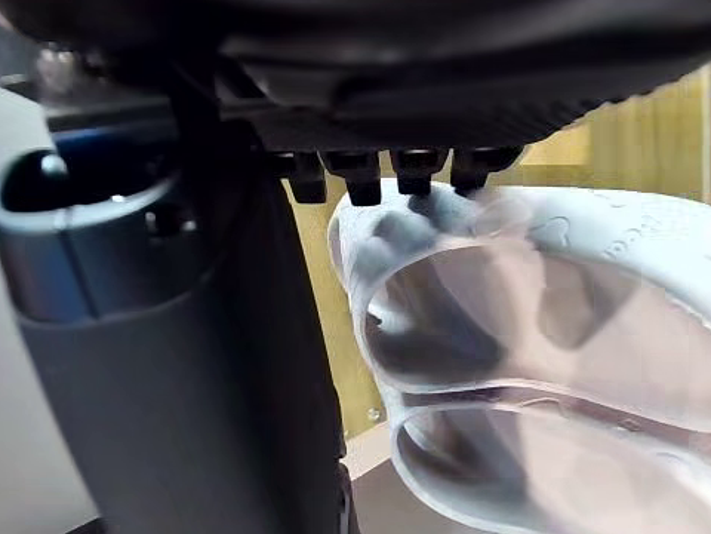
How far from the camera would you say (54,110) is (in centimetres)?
5.2

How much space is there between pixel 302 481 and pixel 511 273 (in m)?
0.079

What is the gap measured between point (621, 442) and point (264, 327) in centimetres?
11.8

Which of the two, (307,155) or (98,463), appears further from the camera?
(307,155)

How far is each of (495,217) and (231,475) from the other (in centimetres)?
8.3

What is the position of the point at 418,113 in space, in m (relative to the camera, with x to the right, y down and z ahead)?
(0.009, -0.021, 0.061)

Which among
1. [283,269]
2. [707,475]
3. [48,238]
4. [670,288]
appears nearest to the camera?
[48,238]

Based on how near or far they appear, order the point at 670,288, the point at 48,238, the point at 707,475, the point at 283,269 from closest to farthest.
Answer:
the point at 48,238
the point at 283,269
the point at 670,288
the point at 707,475

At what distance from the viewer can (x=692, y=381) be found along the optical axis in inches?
4.07

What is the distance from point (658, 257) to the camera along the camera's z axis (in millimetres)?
94

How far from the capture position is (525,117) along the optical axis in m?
0.064

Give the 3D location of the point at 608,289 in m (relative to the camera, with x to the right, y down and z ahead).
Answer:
(0.060, 0.006, 0.105)

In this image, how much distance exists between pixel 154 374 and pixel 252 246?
0.020m

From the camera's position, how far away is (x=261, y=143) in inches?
2.66

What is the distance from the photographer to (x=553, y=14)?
0.155 feet

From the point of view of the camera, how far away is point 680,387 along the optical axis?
0.347 feet

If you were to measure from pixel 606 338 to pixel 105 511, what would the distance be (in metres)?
0.112

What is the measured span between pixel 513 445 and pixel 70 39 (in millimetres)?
168

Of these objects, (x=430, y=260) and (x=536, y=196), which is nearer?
(x=536, y=196)

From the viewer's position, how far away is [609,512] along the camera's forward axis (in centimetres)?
15.1

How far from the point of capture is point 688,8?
4.6 cm

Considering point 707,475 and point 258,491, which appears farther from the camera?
point 707,475

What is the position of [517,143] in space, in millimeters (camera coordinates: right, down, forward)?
(27, -21, 75)
